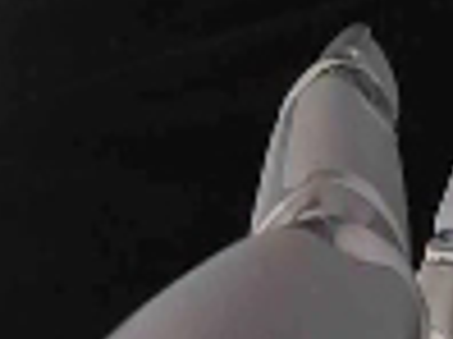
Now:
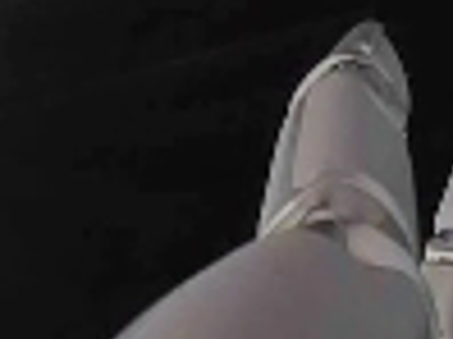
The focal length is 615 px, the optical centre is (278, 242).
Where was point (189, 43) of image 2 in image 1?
[197, 30]
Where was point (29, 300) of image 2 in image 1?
[40, 290]
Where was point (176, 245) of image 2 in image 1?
[186, 232]
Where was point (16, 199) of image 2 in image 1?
[25, 190]
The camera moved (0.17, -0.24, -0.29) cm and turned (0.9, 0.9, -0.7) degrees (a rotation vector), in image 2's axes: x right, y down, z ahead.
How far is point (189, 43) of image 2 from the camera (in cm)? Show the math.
Match in image 1: (197, 30)
Lens distortion: too large to triangulate
Depth ≈ 100.4 cm
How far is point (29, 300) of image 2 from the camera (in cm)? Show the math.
Match in image 1: (40, 290)
Lens distortion: too large to triangulate
Depth ≈ 95.1 cm
